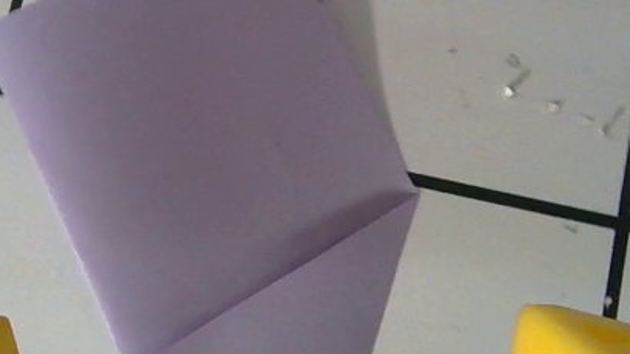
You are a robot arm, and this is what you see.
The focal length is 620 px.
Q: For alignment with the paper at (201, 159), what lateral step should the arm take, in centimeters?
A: left by 1.6 centimetres
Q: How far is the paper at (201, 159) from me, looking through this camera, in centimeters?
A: around 18.0 centimetres
